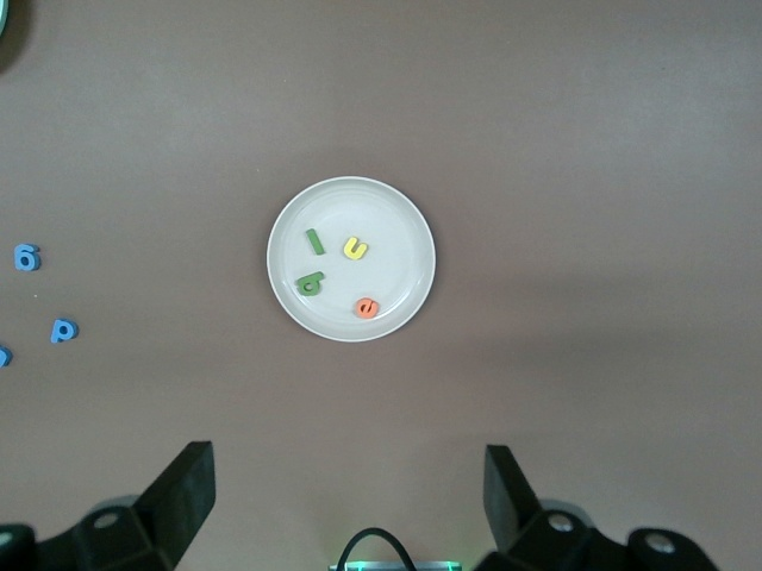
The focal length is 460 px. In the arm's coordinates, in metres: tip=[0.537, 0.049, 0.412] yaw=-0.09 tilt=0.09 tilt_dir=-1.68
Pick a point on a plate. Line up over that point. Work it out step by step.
Plate: at (350, 246)
Going straight down, the gripper lands at: (372, 266)
Error right in the image ≈ -0.026 m
Error up in the image ≈ 0.026 m
Image right, in the arm's axes = (cos(yaw), sin(yaw)) = (cos(-0.09), sin(-0.09)) = (0.996, -0.090)
Image up, in the arm's axes = (-sin(yaw), cos(yaw)) = (0.090, 0.996)
Move = error right · image right + error up · image up = -0.026 · (0.996, -0.090) + 0.026 · (0.090, 0.996) = (-0.024, 0.028) m
Target = tip + move = (0.537, 0.049) + (-0.024, 0.028) = (0.513, 0.077) m
Length of the move = √((-0.024)² + 0.028²) = 0.037 m
Lined up already (within 0.02 m)? 0.037 ≥ 0.02, so no
